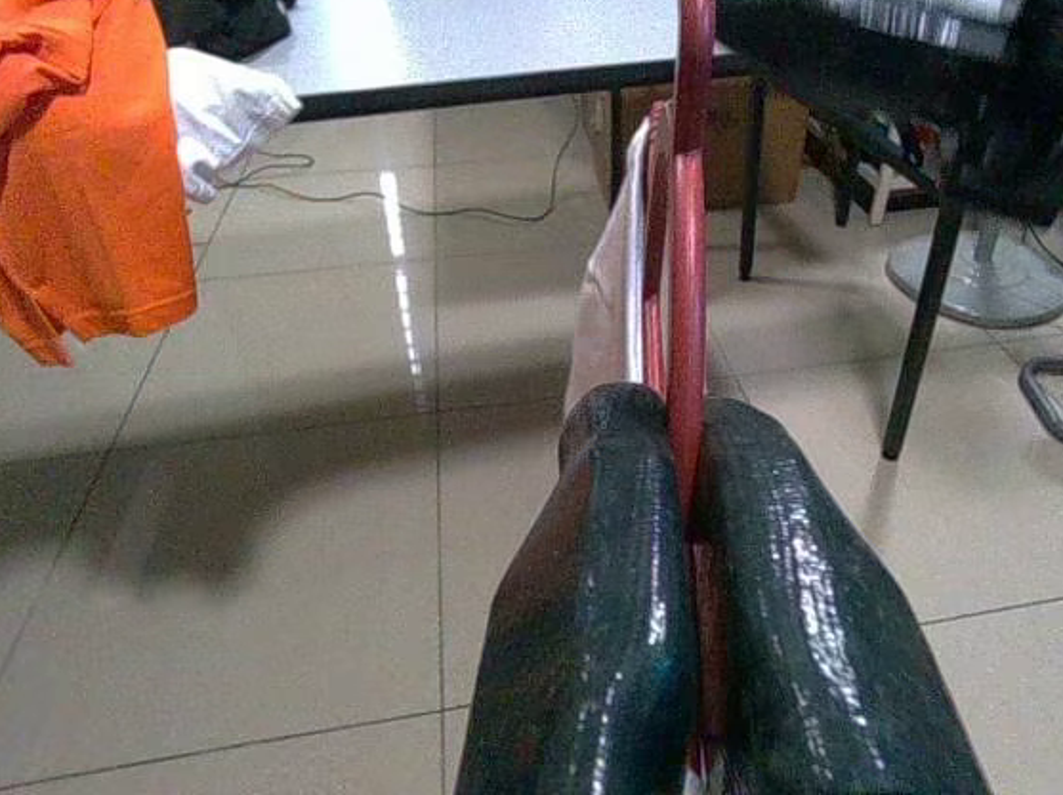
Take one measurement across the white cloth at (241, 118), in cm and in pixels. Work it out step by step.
Actual span: about 9.3 cm
Edges: (178, 126), (297, 111)
Span in pixels = sqrt((297 - 178)^2 + (126 - 111)^2) = 120 px
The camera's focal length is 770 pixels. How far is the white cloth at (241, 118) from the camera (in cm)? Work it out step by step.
Distance = focal length * actual span / span in pixels = 770 * 9.3 / 120 = 59.7 cm
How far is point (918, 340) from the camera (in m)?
1.123
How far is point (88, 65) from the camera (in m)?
0.586
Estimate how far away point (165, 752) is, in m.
0.869
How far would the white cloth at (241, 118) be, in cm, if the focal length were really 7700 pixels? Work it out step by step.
Distance = focal length * actual span / span in pixels = 7700 * 9.3 / 120 = 596.8 cm
